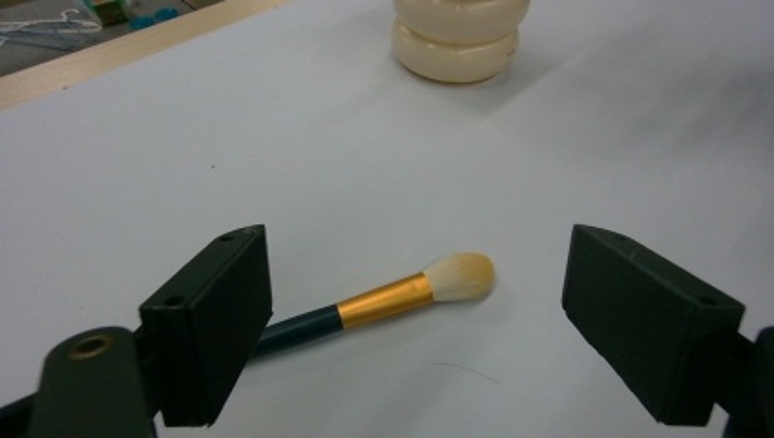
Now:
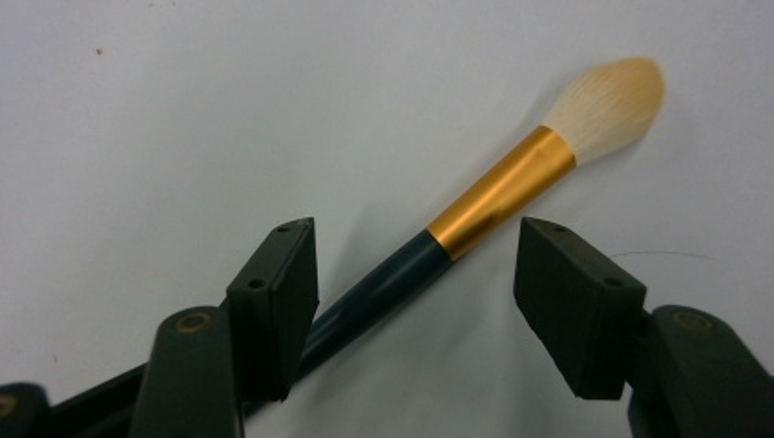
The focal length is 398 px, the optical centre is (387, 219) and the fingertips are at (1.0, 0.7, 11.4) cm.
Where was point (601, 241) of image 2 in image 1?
[440, 352]
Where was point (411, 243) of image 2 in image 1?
[322, 309]
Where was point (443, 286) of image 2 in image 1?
[332, 345]
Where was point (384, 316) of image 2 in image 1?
[282, 349]
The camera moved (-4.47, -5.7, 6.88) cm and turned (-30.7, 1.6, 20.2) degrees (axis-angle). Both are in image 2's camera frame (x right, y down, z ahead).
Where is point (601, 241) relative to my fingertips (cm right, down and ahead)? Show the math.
Same point in image 1: (440, 352)
Lens distortion: small
Without the rotation = (440, 352) rotated by (30.7, -1.6, -20.2) degrees = (432, 113)
Disparity in x = 432 - 601 = -169 px
Pixels from centre = 432 - 387 = 45 px
Depth = (focal length · move right - pixels from centre · move ahead) / disparity = (398 · (-4.47) - 45 · 6.88) / (-169) = (-1779.06 - 309.6) / (-169) = -2088.66 / (-169) = 12.4 cm
Right of the camera = (x - centre x) · depth / focal length = (601 - 387) · 12.4 / 398 = 6.7 cm
Down from the camera = (y - centre y) · depth / focal length = (241 - 219) · 12.4 / 398 = 0.7 cm
Offset = (right, down, depth) - fingertips = (6.7, 0.7, 12.4) - (1.0, 0.7, 11.4) = (5.7, 0.0, 1.0) cm
Would the fingertips close on that exact spot? no
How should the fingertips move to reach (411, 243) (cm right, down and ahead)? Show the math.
Same point in image 1: (322, 309)
Lens distortion: small
Without the rotation = (322, 309) rotated by (30.7, -1.6, -20.2) degrees = (307, 114)
Disparity in y = 114 - 243 = -129 px
Pixels from centre = 114 - 219 = -105 px
Depth = (focal length · move down - pixels from centre · move ahead) / disparity = (398 · (-5.7) - (-105) · 6.88) / (-129) = (-2268.6 - (-722.4)) / (-129) = -1546.2 / (-129) = 12.0 cm
Right of the camera = (x - centre x) · depth / focal length = (411 - 387) · 12.0 / 398 = 0.7 cm
Down from the camera = (y - centre y) · depth / focal length = (243 - 219) · 12.0 / 398 = 0.7 cm
Offset = (right, down, depth) - fingertips = (0.7, 0.7, 12.0) - (1.0, 0.7, 11.4) = (-0.3, 0.0, 0.6) cm
Would the fingertips close on that exact spot? maybe
